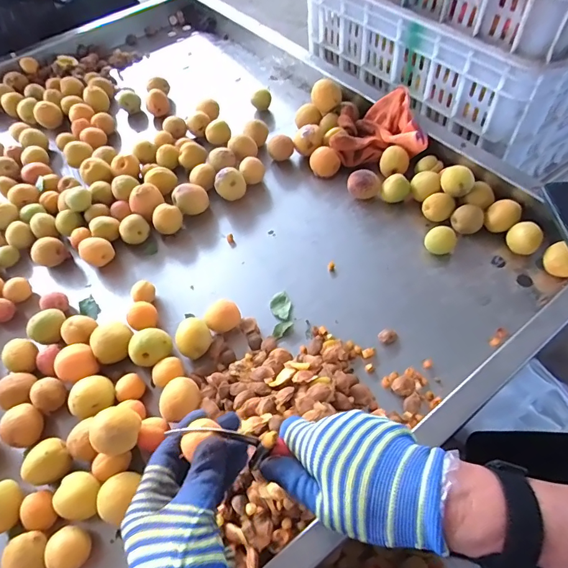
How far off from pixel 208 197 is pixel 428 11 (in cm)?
43.8

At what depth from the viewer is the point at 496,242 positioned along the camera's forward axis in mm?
563

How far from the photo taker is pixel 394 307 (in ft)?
1.733

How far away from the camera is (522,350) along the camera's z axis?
42.9cm

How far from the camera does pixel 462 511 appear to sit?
26.4 centimetres

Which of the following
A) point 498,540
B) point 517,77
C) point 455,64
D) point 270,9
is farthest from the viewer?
point 270,9

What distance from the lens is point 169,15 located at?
0.952 meters

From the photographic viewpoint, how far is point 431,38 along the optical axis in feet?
2.120

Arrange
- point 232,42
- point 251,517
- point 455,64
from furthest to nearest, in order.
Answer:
point 232,42 → point 455,64 → point 251,517

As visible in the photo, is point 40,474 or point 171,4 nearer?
point 40,474

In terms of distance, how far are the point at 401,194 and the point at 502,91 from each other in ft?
0.666

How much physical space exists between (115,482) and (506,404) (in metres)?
0.600

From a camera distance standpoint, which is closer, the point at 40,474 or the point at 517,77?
the point at 40,474

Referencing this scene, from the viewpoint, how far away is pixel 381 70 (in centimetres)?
76.8

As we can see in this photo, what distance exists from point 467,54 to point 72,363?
26.53 inches

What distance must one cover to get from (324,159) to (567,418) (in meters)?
0.575

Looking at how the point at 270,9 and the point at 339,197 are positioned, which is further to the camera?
the point at 270,9

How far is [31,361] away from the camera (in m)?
0.494

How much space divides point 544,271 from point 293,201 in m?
0.373

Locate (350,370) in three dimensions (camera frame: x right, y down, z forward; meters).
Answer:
(0.076, 0.098, 0.476)

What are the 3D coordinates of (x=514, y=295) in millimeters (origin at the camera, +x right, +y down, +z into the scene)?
(289, 14, 528)

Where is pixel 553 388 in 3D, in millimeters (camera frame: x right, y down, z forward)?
(429, 167, 671)

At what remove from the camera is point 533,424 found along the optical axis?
0.694 metres
